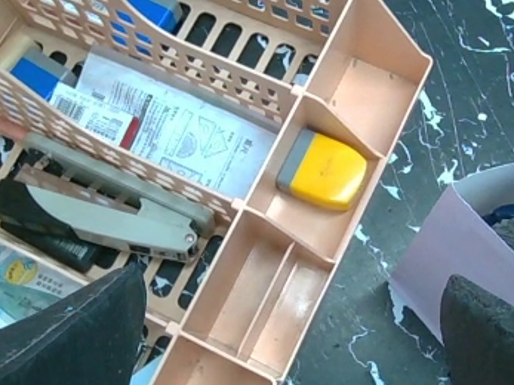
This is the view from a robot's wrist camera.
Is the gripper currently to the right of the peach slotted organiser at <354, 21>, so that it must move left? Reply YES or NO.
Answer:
NO
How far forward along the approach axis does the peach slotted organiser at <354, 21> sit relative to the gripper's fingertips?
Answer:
Roughly 276 mm
